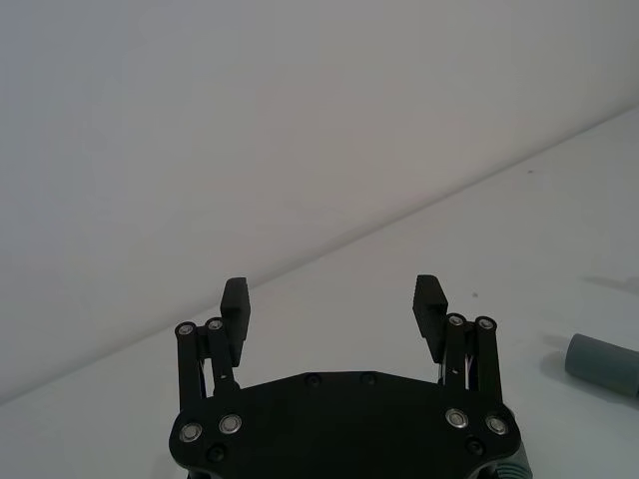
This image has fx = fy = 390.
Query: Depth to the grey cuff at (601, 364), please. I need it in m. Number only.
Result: 0.23
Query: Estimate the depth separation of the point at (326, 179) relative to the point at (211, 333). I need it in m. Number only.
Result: 0.29
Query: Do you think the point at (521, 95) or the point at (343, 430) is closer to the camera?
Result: point at (343, 430)
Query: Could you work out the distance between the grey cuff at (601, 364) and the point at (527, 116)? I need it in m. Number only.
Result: 0.40
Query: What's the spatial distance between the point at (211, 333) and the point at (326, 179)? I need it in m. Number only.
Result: 0.31
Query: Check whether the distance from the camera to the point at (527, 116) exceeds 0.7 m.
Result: nope
